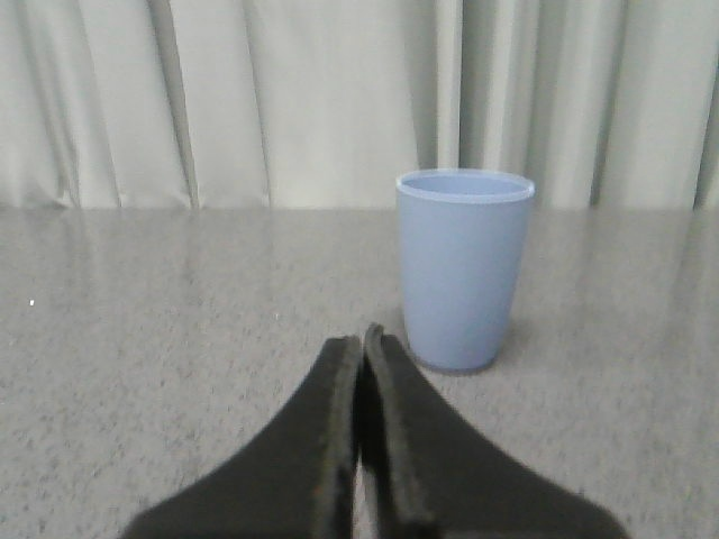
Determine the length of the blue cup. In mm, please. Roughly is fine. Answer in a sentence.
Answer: Measured end to end, the blue cup is approximately 127 mm.
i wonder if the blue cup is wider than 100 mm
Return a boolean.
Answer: False
